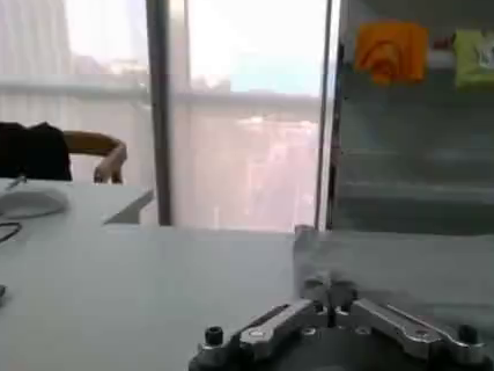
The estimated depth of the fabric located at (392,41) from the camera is 96 cm.
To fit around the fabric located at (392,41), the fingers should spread 18 cm.
